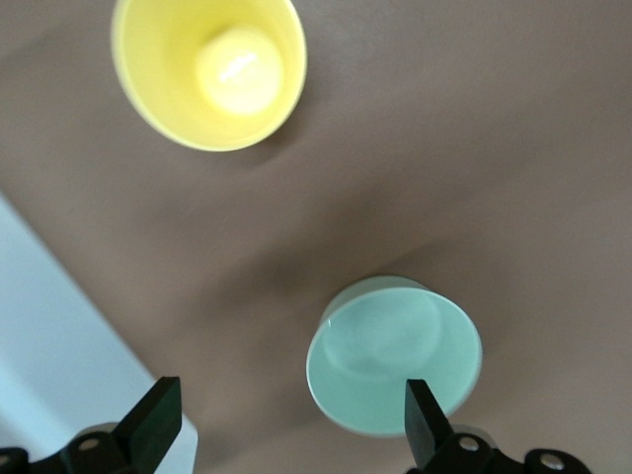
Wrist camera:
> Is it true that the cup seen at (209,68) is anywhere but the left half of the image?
no
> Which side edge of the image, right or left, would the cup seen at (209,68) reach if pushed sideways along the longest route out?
right
